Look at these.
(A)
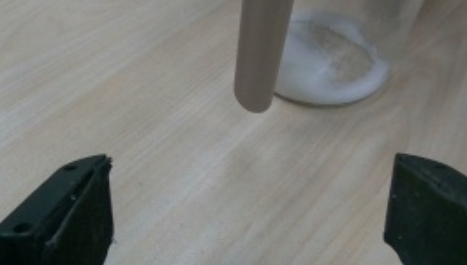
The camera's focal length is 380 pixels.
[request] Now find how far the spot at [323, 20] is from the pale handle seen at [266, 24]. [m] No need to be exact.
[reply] Taking depth into account, the pale handle seen at [266, 24] and the spot at [323, 20] are 0.07 m apart.
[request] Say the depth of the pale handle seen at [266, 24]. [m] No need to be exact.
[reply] The estimated depth of the pale handle seen at [266, 24] from the camera is 0.13 m.
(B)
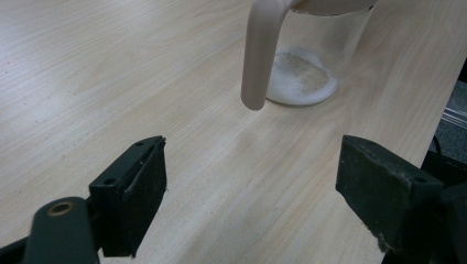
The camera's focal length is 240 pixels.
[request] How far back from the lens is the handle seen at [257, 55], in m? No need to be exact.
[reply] From the lens, the handle seen at [257, 55] is about 0.13 m away.
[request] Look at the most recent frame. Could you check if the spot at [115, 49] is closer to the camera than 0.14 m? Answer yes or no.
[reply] no
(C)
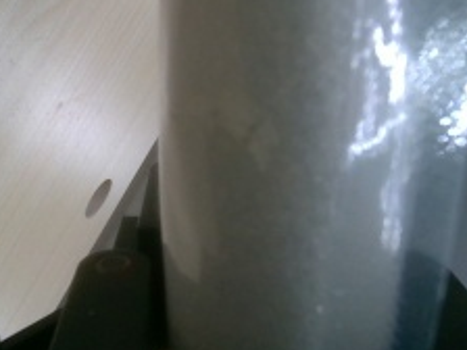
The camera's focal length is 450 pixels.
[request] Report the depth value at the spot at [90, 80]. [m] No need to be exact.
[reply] Along the camera's viewing axis, the spot at [90, 80] is 0.27 m out.
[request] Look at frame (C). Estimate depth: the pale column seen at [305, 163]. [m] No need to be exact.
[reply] The pale column seen at [305, 163] is at a depth of 0.06 m.
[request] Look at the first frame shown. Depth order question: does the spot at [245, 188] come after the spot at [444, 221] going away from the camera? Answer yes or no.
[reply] yes
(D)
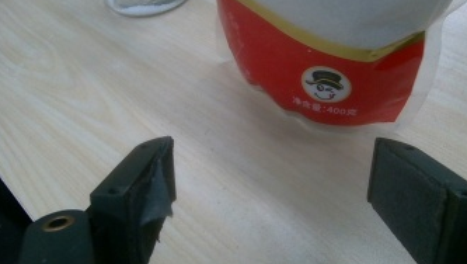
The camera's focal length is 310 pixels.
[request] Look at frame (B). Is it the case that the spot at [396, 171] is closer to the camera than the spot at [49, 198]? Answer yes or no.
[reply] yes
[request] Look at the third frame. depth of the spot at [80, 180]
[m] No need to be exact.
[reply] Looking through the camera, the spot at [80, 180] is about 0.33 m away.
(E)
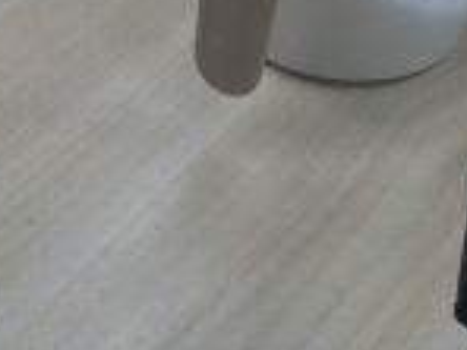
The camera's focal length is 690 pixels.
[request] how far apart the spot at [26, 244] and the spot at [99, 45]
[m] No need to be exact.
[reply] The distance separating the spot at [26, 244] and the spot at [99, 45] is roughly 0.07 m.
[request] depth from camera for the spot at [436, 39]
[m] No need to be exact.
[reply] The camera is separated from the spot at [436, 39] by 0.20 m.
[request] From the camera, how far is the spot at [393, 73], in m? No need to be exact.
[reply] The camera sees the spot at [393, 73] at a depth of 0.20 m.
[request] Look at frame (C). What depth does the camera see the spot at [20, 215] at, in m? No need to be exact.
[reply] The spot at [20, 215] is at a depth of 0.27 m.
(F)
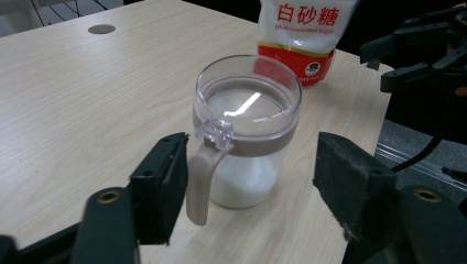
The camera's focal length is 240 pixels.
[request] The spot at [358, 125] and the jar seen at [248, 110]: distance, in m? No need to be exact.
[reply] The segment joining the spot at [358, 125] and the jar seen at [248, 110] has a length of 0.22 m.
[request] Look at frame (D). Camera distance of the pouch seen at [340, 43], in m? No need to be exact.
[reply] Along the camera's viewing axis, the pouch seen at [340, 43] is 0.11 m out.
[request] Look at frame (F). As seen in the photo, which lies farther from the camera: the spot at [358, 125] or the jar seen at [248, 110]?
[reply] Of the spot at [358, 125] and the jar seen at [248, 110], the camera is farther from the spot at [358, 125].
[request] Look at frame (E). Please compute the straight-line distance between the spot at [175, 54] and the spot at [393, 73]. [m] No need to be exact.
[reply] The actual distance between the spot at [175, 54] and the spot at [393, 73] is close to 0.06 m.
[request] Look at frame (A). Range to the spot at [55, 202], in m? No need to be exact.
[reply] The spot at [55, 202] sits 0.07 m from the camera.
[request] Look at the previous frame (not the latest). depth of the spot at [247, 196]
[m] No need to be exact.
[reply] From the look of it, the spot at [247, 196] is 0.18 m from the camera.
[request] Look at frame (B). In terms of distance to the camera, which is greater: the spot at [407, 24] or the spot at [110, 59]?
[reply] Checking the spot at [407, 24] against the spot at [110, 59], the farther from the camera turns out to be the spot at [407, 24].
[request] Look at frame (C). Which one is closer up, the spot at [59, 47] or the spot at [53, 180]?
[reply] Of the spot at [59, 47] and the spot at [53, 180], the camera is closer to the spot at [59, 47].
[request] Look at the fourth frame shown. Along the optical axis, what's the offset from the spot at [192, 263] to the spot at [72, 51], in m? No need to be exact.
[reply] The additional distance from the camera to the spot at [72, 51], beyond the spot at [192, 263], is 0.10 m.
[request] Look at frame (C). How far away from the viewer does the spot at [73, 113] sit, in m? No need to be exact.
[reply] The spot at [73, 113] appears at a camera distance of 0.28 m.
